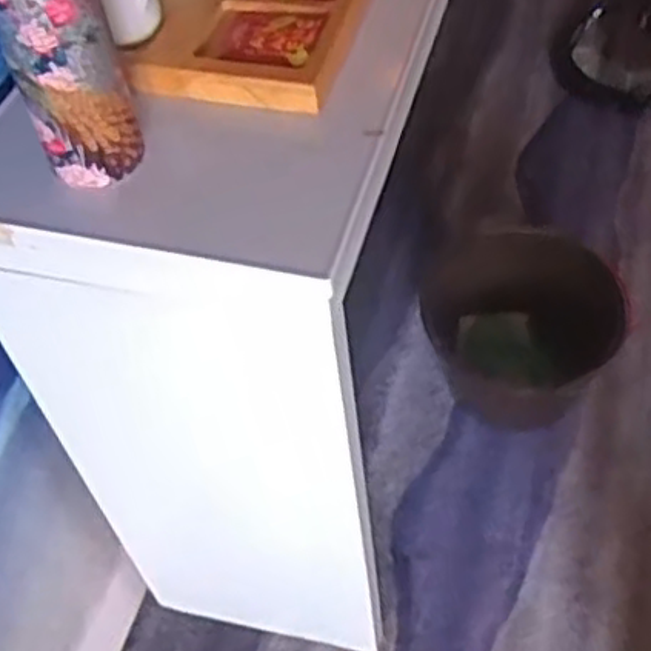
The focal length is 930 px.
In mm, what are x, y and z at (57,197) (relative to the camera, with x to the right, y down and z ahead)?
(-209, -101, 739)

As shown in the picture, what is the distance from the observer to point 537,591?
1180 mm

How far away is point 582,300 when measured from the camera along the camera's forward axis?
131.4 cm

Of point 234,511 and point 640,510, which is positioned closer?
point 234,511

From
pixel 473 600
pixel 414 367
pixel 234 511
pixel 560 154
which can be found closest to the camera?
pixel 234 511

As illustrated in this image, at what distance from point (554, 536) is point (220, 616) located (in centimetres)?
43.2

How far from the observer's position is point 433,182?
1.48 meters

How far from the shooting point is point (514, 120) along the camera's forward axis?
159.8 centimetres

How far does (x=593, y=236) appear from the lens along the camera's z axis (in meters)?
1.45

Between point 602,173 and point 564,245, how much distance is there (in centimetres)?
29.1

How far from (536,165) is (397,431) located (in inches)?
20.44

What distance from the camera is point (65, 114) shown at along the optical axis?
60.4 cm

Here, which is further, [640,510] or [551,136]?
[551,136]

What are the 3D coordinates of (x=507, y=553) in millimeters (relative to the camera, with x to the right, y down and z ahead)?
(233, 290, 1208)

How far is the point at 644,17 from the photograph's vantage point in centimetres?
157.3

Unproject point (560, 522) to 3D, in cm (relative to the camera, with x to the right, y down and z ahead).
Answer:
(30.7, 25.6, 122.3)

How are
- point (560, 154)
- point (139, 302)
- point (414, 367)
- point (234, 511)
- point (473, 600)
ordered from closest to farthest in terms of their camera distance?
point (139, 302), point (234, 511), point (473, 600), point (414, 367), point (560, 154)

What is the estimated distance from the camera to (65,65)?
0.58 meters

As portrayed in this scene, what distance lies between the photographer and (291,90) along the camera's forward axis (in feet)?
2.21

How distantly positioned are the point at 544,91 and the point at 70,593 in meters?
1.14

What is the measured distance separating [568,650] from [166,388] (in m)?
0.61

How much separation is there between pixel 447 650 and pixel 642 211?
753mm

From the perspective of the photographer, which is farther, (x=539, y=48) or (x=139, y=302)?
(x=539, y=48)
